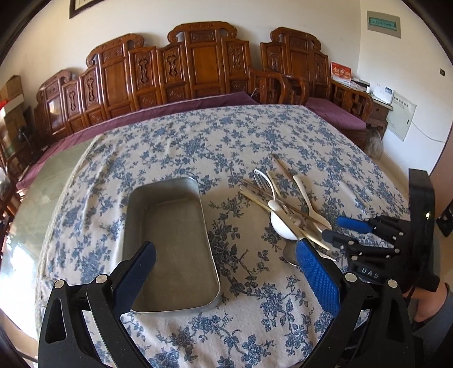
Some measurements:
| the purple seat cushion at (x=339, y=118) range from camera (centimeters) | 88.0 |
